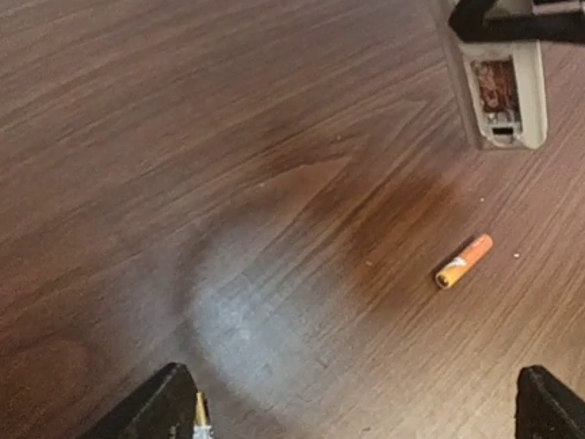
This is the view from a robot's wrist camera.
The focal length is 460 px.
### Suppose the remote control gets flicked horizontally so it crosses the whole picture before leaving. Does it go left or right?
Left.

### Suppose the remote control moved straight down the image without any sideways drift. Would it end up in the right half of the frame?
Yes.

